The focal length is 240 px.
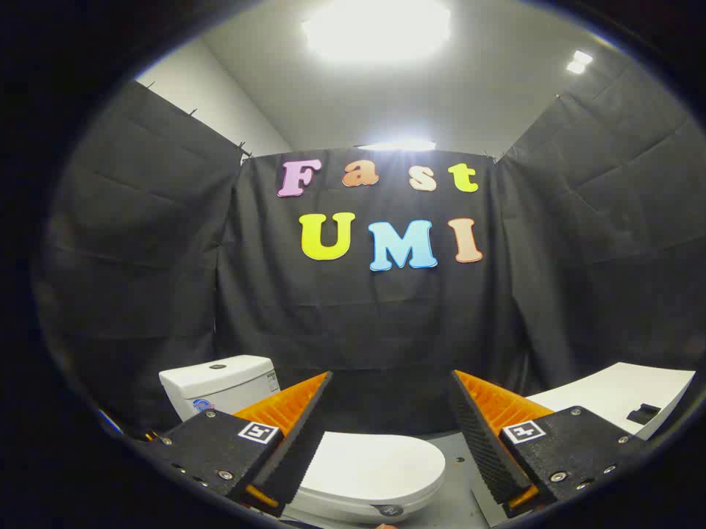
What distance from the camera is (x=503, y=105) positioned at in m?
1.759

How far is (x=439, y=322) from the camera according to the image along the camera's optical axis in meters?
1.055

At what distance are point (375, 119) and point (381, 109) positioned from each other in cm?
19.2

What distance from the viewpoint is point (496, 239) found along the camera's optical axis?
3.736ft

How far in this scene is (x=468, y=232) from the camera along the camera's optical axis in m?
1.203

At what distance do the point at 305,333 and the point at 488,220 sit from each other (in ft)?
4.027

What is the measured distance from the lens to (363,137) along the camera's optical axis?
2.865 m

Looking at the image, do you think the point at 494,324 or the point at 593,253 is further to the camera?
the point at 494,324

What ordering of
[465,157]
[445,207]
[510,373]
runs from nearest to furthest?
[510,373]
[445,207]
[465,157]

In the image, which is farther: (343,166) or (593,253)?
(343,166)

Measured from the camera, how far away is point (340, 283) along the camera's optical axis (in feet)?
3.898

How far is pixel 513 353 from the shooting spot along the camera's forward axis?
0.885 m

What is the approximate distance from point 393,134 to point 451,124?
2.555 feet

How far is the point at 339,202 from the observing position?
1.402 meters

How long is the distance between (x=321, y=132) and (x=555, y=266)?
3245 millimetres

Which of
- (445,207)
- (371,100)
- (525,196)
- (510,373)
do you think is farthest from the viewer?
(371,100)

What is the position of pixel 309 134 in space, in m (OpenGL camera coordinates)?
(-0.698, 2.065, -2.888)

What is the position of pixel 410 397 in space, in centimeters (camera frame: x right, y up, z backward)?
(24.3, -72.6, -95.3)

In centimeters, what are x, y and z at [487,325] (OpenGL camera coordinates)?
(64.9, -34.9, -101.5)

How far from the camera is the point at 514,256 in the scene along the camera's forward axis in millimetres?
995

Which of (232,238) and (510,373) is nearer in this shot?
(510,373)

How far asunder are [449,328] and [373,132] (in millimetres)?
2946

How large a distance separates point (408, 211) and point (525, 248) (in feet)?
2.223
